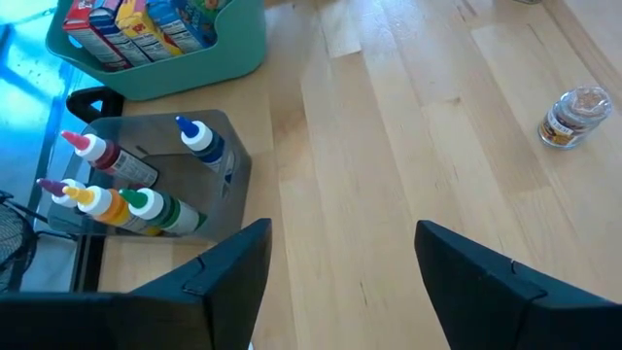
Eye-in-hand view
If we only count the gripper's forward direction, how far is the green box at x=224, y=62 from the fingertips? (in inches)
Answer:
14.3
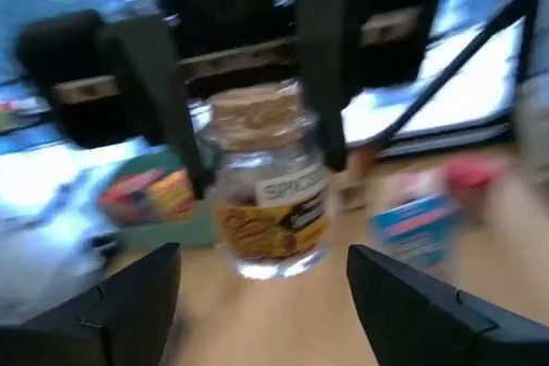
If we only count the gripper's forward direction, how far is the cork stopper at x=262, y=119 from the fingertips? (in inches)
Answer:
0.4
